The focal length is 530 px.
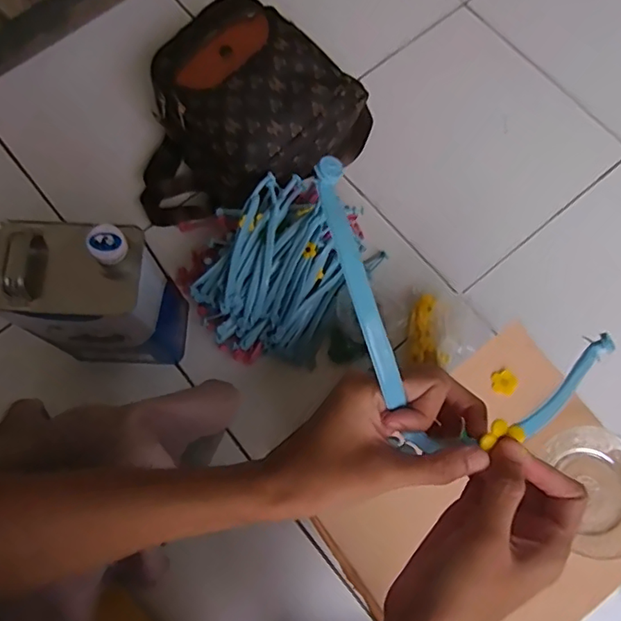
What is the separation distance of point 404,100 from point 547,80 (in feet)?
0.864

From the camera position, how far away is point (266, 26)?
0.755 metres

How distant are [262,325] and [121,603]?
15.06 inches

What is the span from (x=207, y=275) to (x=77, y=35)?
554mm

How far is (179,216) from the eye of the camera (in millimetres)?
796

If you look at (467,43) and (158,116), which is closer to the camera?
(158,116)

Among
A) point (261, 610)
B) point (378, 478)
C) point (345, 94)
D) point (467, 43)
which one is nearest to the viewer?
point (378, 478)

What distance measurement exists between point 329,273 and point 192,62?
35.5 centimetres

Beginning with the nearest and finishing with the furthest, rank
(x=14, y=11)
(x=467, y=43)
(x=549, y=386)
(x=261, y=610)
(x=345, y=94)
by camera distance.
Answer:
(x=549, y=386)
(x=261, y=610)
(x=345, y=94)
(x=14, y=11)
(x=467, y=43)

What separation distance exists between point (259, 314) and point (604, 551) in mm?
473

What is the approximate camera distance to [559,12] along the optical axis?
102.0 centimetres

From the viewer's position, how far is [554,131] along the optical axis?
921mm

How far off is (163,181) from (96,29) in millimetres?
356

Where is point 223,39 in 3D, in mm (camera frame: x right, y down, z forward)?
(-123, -376, 754)

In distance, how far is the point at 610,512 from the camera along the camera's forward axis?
0.482 meters

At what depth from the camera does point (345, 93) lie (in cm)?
76.0

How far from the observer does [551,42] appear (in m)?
1.009

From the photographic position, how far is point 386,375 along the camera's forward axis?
26.2 centimetres

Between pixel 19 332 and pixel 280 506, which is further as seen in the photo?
pixel 19 332

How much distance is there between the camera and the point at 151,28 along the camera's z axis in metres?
1.016

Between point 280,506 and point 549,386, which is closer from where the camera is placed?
point 280,506

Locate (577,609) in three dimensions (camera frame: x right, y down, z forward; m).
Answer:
(0.237, 0.267, 0.465)

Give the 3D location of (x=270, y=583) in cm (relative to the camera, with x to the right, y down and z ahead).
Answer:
(-5.3, 36.6, 69.1)
